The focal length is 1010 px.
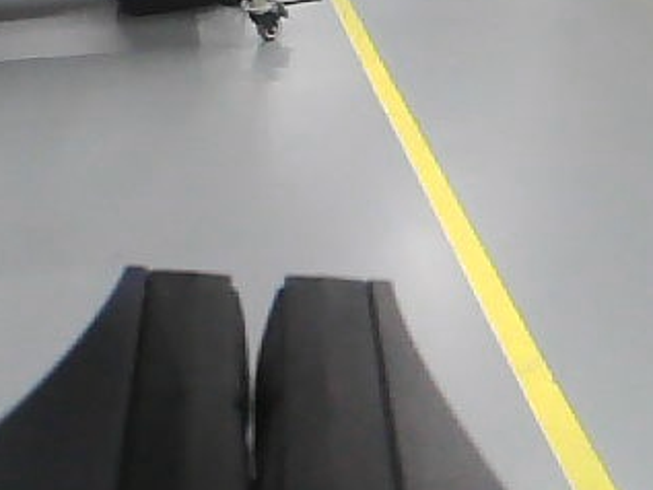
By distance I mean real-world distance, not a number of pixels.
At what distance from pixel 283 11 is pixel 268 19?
0.05 metres

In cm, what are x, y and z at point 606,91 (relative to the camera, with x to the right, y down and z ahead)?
(63.7, -35.4, 237.3)

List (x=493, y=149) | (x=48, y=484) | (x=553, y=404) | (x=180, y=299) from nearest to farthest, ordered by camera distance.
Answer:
(x=48, y=484), (x=180, y=299), (x=553, y=404), (x=493, y=149)

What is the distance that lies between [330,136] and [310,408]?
2.08 m

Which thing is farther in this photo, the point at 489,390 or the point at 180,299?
the point at 489,390

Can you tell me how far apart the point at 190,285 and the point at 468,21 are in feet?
9.01

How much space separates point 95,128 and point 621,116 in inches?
44.92

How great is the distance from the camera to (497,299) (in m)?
1.68

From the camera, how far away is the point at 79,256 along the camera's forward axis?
174.8 centimetres

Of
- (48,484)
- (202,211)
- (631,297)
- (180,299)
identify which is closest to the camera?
(48,484)

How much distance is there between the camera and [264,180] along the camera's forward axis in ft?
6.53

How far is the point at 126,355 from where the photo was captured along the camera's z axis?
0.10m

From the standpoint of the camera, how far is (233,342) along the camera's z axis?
0.353ft

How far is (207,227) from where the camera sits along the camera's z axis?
183.5cm

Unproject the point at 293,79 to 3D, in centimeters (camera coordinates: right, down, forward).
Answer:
(-7.6, -39.8, 242.0)

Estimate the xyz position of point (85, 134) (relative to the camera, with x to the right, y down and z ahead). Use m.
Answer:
(-0.516, -0.234, 2.143)

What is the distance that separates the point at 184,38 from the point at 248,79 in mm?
340

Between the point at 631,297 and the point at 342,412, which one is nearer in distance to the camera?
the point at 342,412

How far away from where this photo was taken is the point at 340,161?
2056mm

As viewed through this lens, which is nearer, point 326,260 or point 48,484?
point 48,484

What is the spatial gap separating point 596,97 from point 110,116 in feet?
3.60

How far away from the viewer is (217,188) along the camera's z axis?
76.96 inches

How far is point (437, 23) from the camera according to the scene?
9.053 feet
